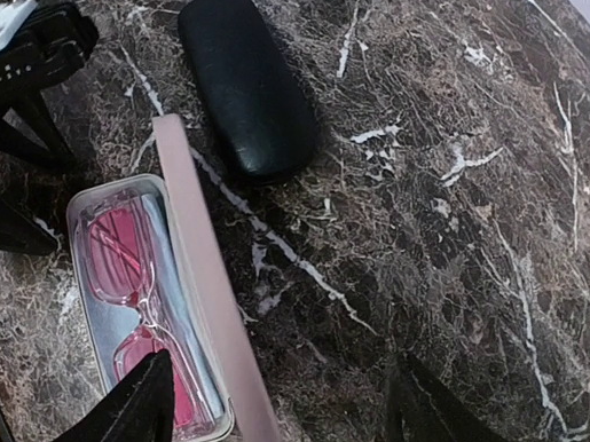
- sideways move to the sunglasses at (117, 253): left 4 in
- distance from fingertips to the light blue cloth at (168, 265): 5 in
- remaining end effector advance to the lid at (203, 276): 2 in
